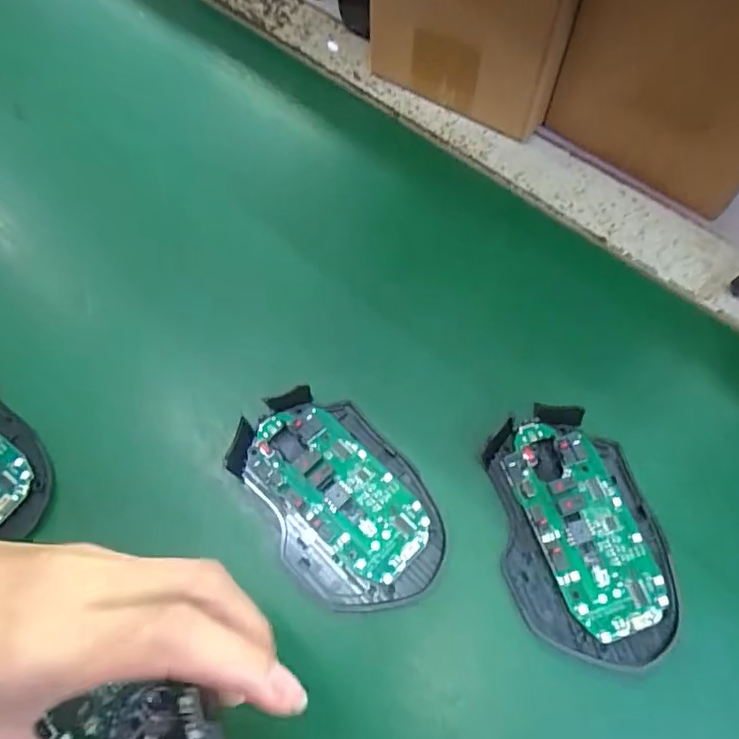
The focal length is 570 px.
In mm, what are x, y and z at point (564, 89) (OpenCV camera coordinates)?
(126, -181, 363)

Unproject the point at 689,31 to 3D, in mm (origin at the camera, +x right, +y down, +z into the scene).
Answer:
(169, -178, 296)

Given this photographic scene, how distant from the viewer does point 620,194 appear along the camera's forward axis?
0.36m

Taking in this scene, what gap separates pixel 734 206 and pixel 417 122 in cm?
21.2

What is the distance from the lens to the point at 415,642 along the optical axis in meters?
0.28

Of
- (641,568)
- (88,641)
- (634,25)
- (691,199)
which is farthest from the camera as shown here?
(691,199)

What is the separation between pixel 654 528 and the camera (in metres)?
0.27

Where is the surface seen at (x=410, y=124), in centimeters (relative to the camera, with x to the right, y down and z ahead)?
(2.9, -17.4, 39.9)

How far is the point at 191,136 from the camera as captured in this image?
750mm

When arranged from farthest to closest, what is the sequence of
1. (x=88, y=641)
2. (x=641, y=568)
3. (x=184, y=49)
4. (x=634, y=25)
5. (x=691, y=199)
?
(x=184, y=49) → (x=691, y=199) → (x=634, y=25) → (x=641, y=568) → (x=88, y=641)

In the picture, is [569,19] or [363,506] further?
[569,19]

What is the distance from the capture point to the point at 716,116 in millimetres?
315

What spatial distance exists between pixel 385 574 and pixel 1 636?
148 millimetres

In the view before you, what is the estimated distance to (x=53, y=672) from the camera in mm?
163

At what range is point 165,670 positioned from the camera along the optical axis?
167 mm

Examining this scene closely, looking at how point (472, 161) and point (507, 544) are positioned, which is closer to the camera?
point (507, 544)

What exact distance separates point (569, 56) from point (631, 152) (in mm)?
72

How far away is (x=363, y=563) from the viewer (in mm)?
264

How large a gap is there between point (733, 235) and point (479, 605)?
10.54 inches

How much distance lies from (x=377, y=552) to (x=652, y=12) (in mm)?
316

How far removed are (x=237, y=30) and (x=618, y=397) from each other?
0.42 m

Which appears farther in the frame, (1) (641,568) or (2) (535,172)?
(2) (535,172)

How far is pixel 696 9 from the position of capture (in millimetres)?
285
